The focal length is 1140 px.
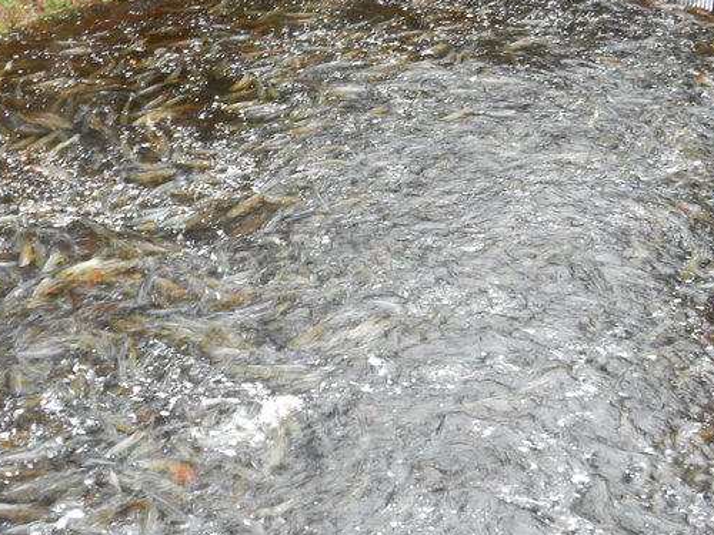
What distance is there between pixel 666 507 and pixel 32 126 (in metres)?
9.77

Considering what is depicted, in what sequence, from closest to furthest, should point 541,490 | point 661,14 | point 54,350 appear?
point 541,490 < point 54,350 < point 661,14

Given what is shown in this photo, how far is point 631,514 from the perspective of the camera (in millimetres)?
8829

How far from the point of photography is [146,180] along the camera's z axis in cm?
1368

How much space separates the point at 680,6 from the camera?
1842cm

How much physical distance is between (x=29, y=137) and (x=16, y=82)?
1976 mm

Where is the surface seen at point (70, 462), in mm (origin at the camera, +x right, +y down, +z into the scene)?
(-2348, 1602, 9347)

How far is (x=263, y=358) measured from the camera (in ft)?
34.5

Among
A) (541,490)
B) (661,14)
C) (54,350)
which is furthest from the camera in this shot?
(661,14)

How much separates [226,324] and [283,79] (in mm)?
6106

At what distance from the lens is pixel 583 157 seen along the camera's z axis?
1387cm

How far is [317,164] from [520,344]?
14.0ft

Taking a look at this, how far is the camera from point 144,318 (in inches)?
439

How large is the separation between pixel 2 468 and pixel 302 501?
2492 mm

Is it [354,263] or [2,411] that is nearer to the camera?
[2,411]

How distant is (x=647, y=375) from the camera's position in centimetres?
1029

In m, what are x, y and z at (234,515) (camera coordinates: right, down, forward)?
(-0.94, 1.91, 8.83)

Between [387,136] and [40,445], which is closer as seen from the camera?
[40,445]

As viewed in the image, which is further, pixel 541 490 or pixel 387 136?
pixel 387 136

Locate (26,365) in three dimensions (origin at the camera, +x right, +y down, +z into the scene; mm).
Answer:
(-3059, 911, 10498)

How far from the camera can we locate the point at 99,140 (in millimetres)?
14649

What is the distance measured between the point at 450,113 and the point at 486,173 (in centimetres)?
173

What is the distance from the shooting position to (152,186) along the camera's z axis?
1355cm
